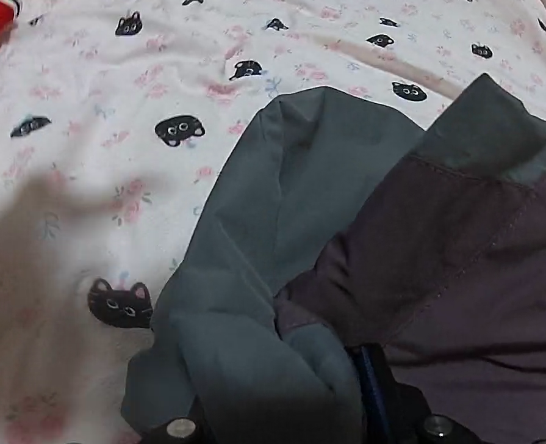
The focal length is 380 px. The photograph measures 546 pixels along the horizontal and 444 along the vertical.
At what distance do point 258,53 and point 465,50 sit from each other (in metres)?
0.318

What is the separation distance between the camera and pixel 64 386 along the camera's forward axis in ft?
0.412

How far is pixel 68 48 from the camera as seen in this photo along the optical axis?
0.978ft

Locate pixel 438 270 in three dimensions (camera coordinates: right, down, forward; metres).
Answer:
(0.052, 0.015, 0.110)

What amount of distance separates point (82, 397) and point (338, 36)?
1.184ft

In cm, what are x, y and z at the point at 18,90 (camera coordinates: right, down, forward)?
(-21.9, -11.8, 25.4)

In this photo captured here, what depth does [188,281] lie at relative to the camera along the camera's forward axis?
0.111 metres

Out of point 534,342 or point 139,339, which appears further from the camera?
point 139,339

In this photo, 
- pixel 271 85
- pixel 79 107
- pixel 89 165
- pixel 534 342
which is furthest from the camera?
pixel 271 85

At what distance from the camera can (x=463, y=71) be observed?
0.384 meters

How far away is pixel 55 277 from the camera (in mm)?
155

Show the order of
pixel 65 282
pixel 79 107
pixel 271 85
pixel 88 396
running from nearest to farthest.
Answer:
pixel 88 396, pixel 65 282, pixel 79 107, pixel 271 85

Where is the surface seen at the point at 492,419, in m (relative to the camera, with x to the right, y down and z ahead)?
(0.073, 0.065, 0.098)

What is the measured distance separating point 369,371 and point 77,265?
138 millimetres

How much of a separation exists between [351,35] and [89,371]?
1.200ft

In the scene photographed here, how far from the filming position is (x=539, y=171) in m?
0.099

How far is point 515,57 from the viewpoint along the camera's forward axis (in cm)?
44.8

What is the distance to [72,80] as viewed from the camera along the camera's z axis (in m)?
0.267

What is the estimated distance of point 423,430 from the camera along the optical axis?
68 mm

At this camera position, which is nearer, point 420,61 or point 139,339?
point 139,339

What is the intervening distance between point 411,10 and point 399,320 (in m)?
0.544

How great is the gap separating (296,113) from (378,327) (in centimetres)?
9.6

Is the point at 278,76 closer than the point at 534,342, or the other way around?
the point at 534,342
